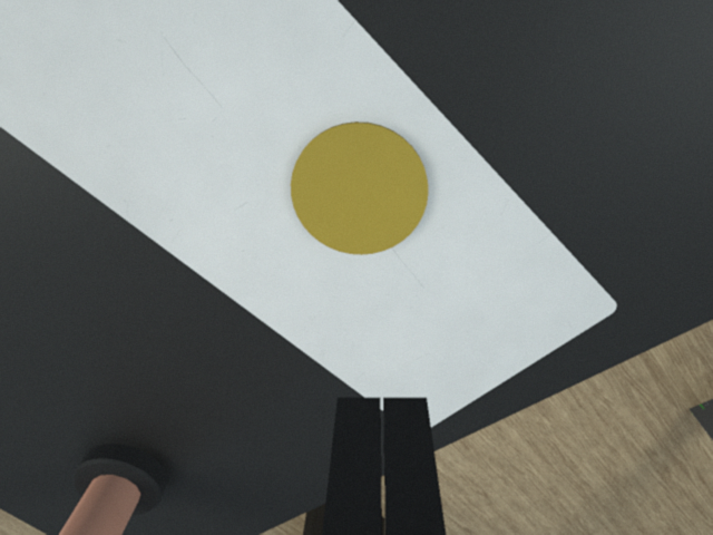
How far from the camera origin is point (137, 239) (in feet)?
1.106

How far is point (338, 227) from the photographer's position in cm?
31.8

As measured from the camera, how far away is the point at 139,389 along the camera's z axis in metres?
0.415

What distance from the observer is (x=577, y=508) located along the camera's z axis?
6.012 feet

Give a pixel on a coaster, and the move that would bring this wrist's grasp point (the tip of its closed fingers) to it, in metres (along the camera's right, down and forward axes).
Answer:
[359,188], offset (-0.006, -0.099, 0.165)

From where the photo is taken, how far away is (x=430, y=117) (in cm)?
28.2

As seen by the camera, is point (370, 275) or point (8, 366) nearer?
point (370, 275)

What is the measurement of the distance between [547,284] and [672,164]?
10.9 cm

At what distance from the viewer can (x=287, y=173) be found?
305mm

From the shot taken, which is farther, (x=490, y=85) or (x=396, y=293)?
(x=396, y=293)

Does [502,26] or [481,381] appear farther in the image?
[481,381]

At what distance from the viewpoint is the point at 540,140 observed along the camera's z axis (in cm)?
28.5

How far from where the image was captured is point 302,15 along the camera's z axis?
258 millimetres

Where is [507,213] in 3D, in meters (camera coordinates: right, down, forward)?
(0.103, -0.037, 0.310)

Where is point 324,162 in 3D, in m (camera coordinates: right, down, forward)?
(-0.021, -0.069, 0.295)

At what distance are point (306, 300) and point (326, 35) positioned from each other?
0.611 ft

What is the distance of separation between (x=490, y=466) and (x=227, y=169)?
1.759m

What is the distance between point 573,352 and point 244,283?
0.268 meters
